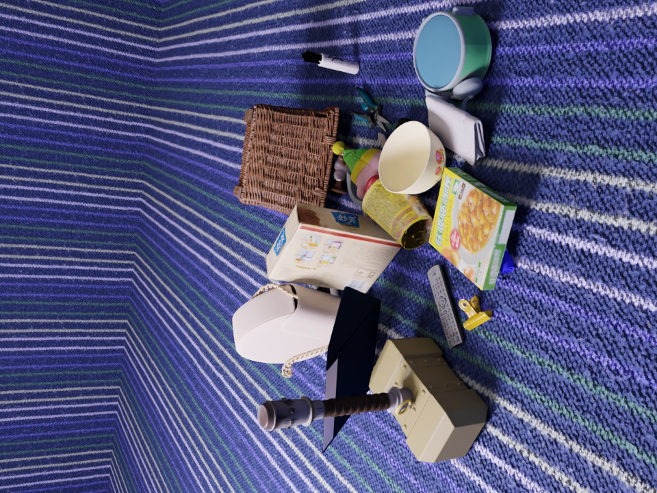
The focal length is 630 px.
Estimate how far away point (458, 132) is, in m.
0.96
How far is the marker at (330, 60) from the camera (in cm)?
127.2
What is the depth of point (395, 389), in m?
0.87
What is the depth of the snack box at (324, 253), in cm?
113.7
